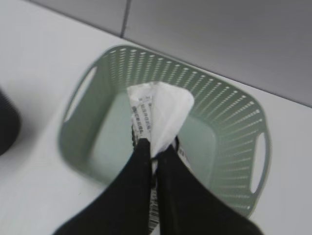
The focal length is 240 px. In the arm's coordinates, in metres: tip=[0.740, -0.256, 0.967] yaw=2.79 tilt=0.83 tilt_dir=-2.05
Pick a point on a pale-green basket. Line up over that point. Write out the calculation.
Pale-green basket: at (229, 93)
Going straight down, the gripper lands at: (130, 187)
Offset right in the picture ≈ 0.107 m
Offset up in the picture ≈ 0.099 m
Picture right, in the arm's axes = (cos(yaw), sin(yaw)) = (cos(2.79), sin(2.79)) = (-0.939, 0.344)
Picture up, in the arm's axes = (-sin(yaw), cos(yaw)) = (-0.344, -0.939)
Move = offset right × picture right + offset up × picture up = 0.107 × (-0.939, 0.344) + 0.099 × (-0.344, -0.939) = (-0.135, -0.056) m
Target = tip + move = (0.740, -0.256) + (-0.135, -0.056) = (0.605, -0.312) m
Length of the move = √((-0.135)² + (-0.056)²) = 0.146 m
Lined up before moving (within 0.02 m)? 0.146 ≥ 0.02, so no
